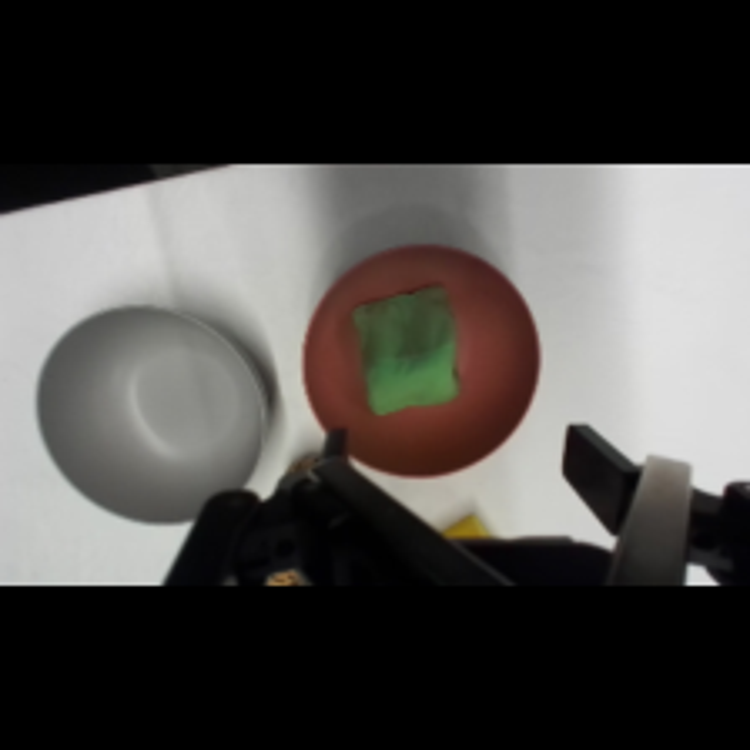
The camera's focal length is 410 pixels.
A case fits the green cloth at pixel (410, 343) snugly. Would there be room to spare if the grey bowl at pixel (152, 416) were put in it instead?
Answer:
No
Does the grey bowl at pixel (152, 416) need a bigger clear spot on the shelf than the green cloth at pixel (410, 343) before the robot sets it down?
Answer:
Yes
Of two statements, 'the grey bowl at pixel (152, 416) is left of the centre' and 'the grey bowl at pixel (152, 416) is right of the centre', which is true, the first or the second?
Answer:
The first
